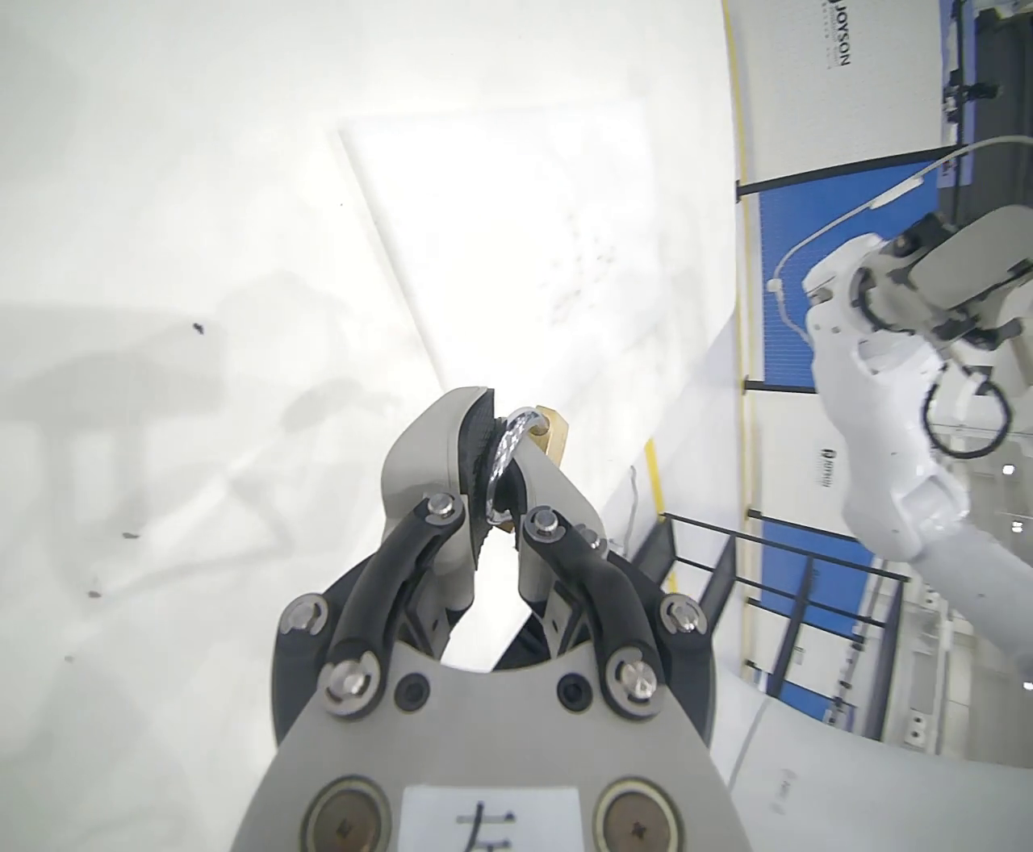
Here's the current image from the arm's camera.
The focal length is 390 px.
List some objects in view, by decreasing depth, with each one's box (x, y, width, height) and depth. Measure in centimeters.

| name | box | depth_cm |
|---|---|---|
| white rectangular board | [751, 608, 100, 88] | 425.8 |
| white rectangular board | [753, 393, 100, 143] | 323.1 |
| black metal railing | [658, 512, 251, 228] | 195.3 |

